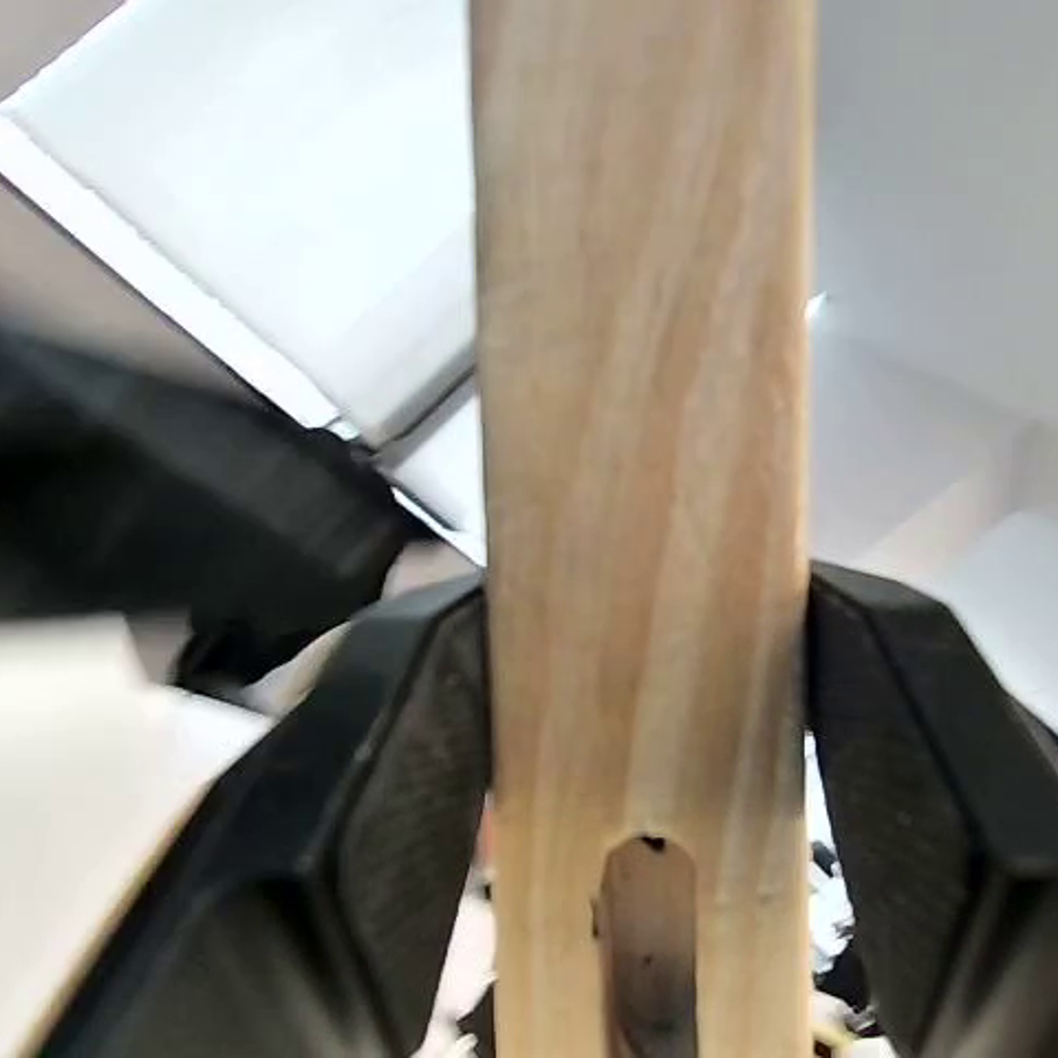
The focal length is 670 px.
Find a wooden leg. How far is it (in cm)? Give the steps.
Location: (642, 122)
Edge pixels: (490, 529), (801, 529)
Size in the image = 801 - 490 = 311 px
True size: about 3.7 cm
Depth = focal length * true size / size in the image = 670 * 3.7 / 311 = 8.0 cm
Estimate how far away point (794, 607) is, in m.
0.08
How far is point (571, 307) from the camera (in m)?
0.08
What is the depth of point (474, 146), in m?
0.08
